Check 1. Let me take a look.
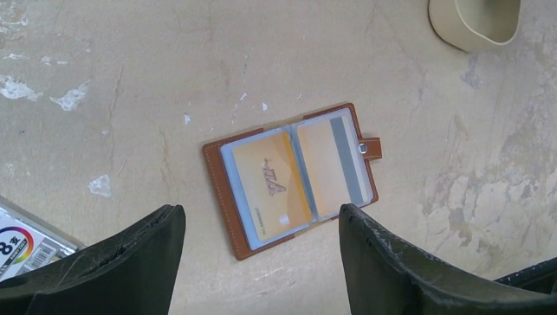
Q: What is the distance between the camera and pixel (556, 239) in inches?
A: Approximately 19.6 inches.
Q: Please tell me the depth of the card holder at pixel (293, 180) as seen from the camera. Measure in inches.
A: Approximately 13.2 inches.
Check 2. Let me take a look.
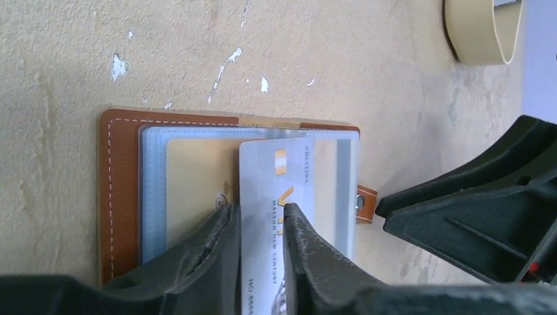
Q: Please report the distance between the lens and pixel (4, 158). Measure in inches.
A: Approximately 4.1 inches.
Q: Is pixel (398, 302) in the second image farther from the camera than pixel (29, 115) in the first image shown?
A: No.
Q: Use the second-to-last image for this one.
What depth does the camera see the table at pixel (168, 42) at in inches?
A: Approximately 12.1 inches.
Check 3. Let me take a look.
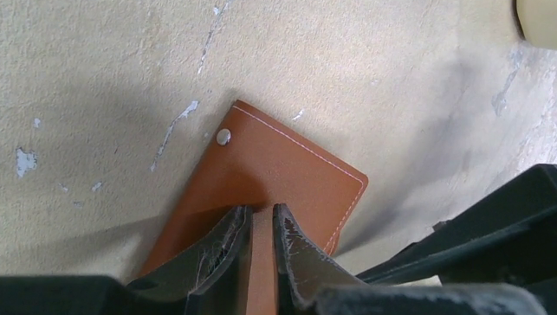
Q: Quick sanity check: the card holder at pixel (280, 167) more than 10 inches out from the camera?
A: No.
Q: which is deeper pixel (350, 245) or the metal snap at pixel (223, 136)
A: Pixel (350, 245).
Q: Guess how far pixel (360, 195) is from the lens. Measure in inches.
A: Approximately 7.0 inches.
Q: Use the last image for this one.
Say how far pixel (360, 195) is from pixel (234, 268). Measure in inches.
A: Approximately 3.8 inches.
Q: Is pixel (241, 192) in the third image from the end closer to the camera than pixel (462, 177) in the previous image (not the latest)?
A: No.
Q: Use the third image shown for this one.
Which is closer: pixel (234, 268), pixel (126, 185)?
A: Pixel (234, 268).
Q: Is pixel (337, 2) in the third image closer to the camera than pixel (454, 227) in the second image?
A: Yes.
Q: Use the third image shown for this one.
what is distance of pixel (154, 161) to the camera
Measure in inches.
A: Approximately 5.3 inches.
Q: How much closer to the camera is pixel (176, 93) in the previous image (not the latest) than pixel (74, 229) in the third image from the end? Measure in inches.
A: 5.3 inches.
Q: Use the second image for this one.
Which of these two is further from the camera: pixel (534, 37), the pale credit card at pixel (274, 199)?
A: Pixel (534, 37).
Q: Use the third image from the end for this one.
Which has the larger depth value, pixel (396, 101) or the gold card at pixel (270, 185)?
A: Pixel (396, 101).
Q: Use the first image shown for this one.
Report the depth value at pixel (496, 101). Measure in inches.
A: Approximately 18.1 inches.
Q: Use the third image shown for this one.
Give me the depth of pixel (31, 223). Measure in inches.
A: Approximately 4.6 inches.
